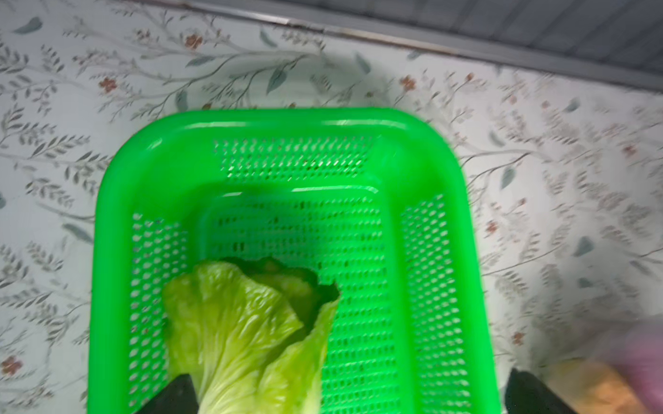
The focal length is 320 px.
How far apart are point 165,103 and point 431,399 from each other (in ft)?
1.220

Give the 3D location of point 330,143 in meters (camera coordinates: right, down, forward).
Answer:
(0.000, -0.050, 0.275)

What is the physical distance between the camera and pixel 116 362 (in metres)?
0.210

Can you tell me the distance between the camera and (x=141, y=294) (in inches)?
9.35

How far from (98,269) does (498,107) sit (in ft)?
1.365

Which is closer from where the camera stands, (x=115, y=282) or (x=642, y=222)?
(x=115, y=282)

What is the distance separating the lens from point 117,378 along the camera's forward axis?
8.24 inches

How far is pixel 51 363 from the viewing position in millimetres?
288

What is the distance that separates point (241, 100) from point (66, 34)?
0.590 feet

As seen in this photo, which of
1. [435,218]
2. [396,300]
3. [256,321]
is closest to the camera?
[256,321]

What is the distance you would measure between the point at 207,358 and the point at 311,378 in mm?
73

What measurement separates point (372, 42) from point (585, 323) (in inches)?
15.24

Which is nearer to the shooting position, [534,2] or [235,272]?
[235,272]

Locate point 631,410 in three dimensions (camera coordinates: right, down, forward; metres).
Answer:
(0.244, 0.155, 0.242)

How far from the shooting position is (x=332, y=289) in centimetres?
25.0

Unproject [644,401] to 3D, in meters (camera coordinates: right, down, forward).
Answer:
(0.257, 0.149, 0.244)

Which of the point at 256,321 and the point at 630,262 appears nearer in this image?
the point at 256,321

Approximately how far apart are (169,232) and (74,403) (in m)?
0.160

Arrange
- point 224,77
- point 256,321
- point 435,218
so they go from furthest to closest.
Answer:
point 224,77
point 435,218
point 256,321

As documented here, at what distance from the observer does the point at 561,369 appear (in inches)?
11.53

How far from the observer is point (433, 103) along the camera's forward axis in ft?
1.210

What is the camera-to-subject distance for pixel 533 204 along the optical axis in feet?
1.181

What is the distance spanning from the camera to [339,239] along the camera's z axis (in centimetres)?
32.8
